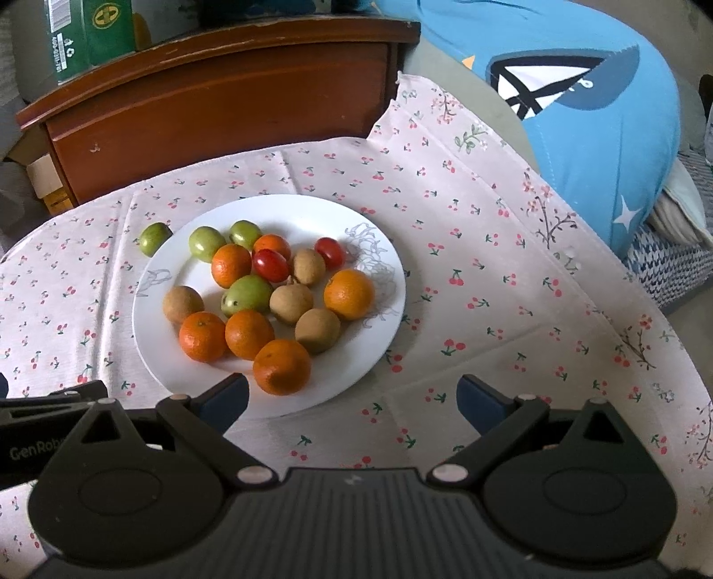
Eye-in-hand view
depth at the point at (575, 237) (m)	0.191
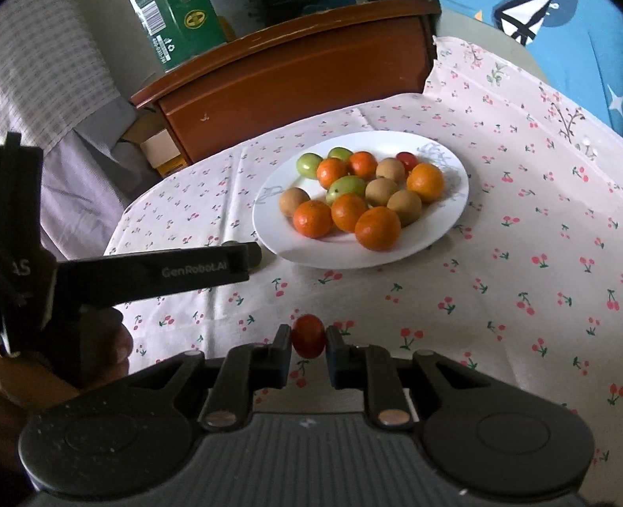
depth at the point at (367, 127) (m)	0.363
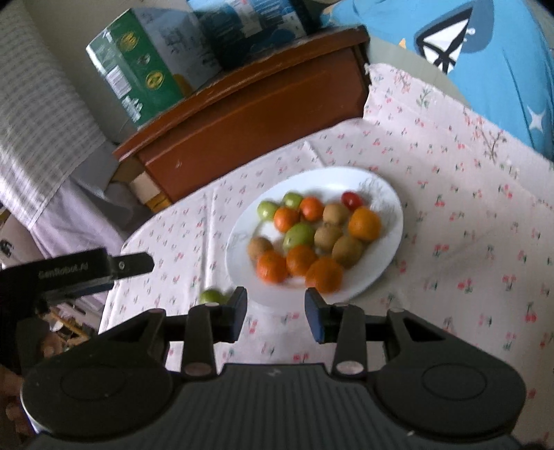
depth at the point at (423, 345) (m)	0.060
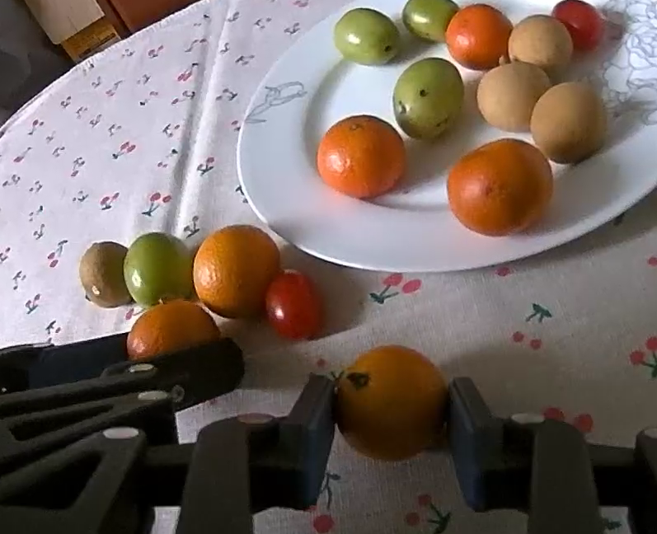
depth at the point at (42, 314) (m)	0.285
